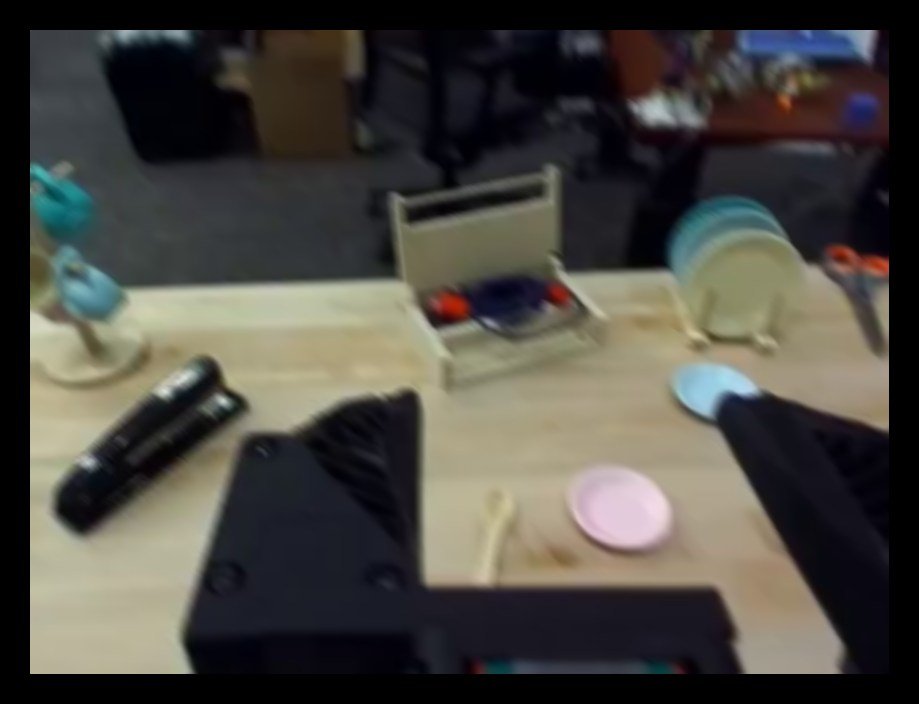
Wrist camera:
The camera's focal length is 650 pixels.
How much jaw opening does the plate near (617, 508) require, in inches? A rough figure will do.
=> I'd say 3 inches.
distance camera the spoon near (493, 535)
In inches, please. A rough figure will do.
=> That's 20 inches.
